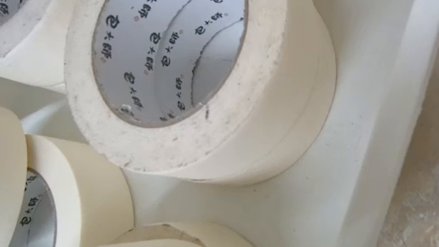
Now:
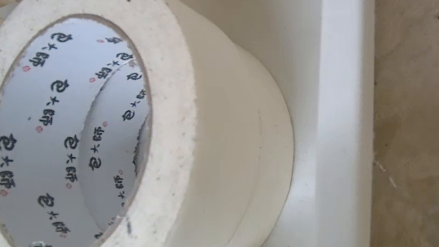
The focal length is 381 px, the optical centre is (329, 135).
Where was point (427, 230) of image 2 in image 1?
[381, 245]
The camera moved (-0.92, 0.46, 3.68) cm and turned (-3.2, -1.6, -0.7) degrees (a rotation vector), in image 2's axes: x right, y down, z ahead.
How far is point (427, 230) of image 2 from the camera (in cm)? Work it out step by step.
Match in image 1: (381, 245)
Lens distortion: small, but non-square pixels can throw off triangulation
Estimated depth ≈ 15.8 cm
